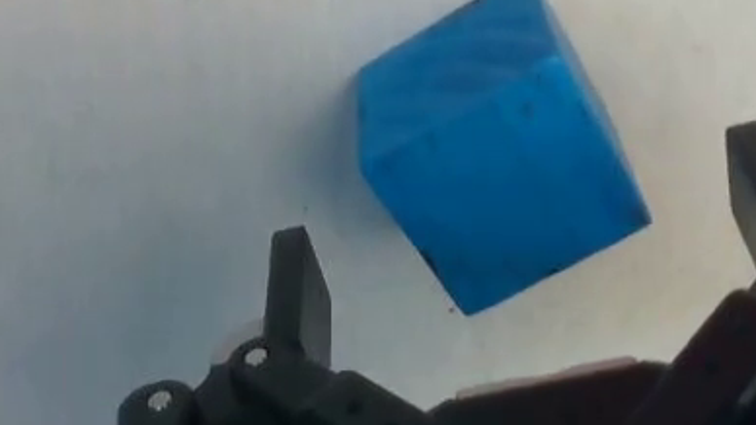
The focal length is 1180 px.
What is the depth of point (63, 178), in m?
0.316
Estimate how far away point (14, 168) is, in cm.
31.4
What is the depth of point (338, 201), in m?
0.322
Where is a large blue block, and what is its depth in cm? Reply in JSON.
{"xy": [491, 154], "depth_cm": 25.8}
